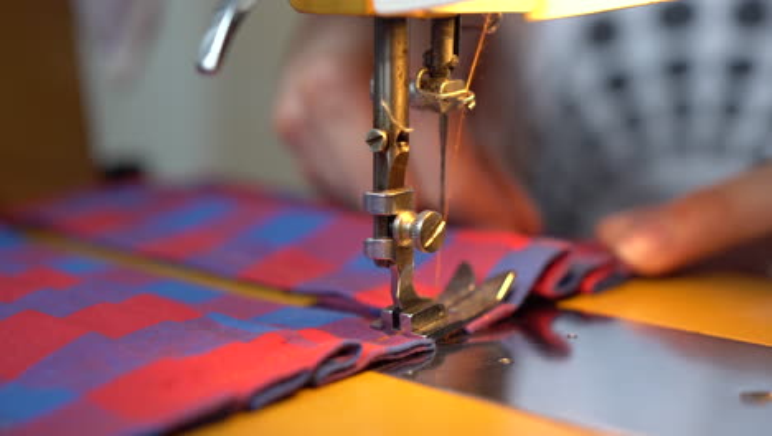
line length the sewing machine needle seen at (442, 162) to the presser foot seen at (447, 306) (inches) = 1.2
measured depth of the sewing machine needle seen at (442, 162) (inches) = 11.1
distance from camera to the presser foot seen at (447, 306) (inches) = 11.2
